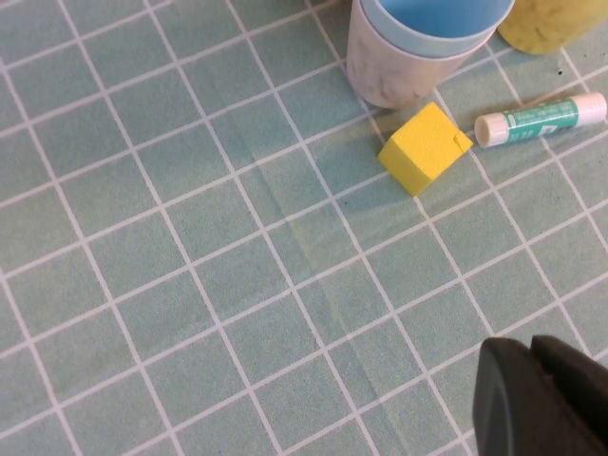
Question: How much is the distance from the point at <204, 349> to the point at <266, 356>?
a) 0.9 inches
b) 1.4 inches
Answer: b)

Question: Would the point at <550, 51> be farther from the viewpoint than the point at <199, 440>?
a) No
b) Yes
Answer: b)

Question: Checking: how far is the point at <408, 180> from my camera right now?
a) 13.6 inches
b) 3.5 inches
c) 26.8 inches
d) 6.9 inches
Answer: a)

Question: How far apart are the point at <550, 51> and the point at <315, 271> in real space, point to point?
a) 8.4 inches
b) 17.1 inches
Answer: a)

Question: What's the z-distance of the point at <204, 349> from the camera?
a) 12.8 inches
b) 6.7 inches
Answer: a)

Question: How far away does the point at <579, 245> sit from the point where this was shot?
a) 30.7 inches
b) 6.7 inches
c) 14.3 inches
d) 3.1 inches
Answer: c)

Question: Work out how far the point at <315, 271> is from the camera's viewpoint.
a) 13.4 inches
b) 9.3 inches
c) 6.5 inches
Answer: a)

